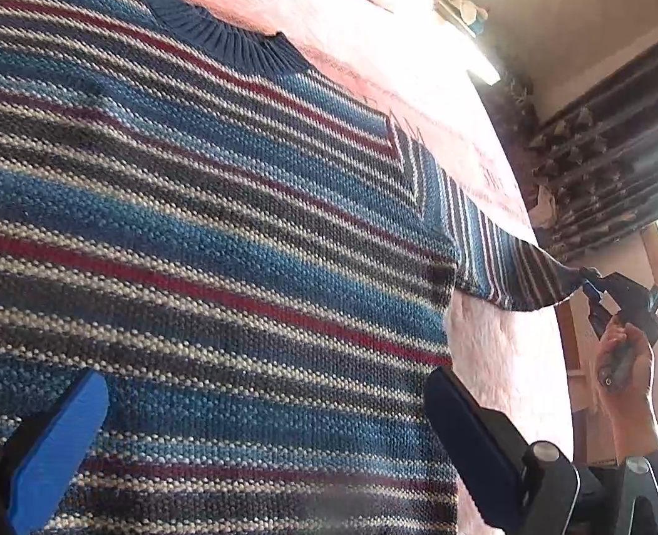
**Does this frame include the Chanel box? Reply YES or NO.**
NO

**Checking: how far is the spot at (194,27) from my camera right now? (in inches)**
11.3 inches

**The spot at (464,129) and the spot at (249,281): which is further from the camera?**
The spot at (464,129)

